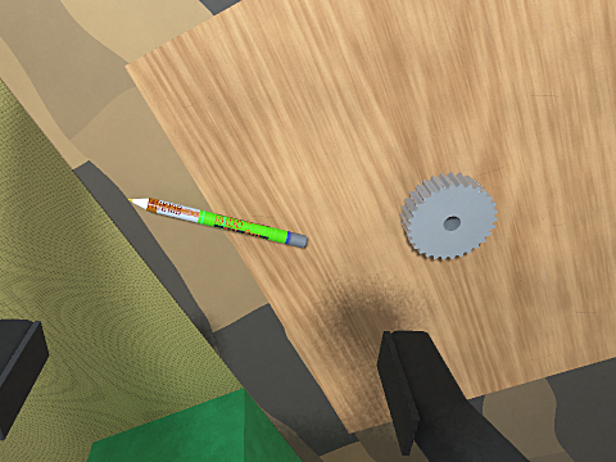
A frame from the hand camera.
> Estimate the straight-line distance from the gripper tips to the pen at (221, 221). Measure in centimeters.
roughly 17.2 cm
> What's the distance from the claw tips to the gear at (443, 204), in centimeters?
About 19.7 cm.
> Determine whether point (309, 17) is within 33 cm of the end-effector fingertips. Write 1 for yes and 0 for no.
1
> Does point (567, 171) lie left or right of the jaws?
I'd say right.
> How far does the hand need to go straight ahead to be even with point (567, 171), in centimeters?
About 17.3 cm.
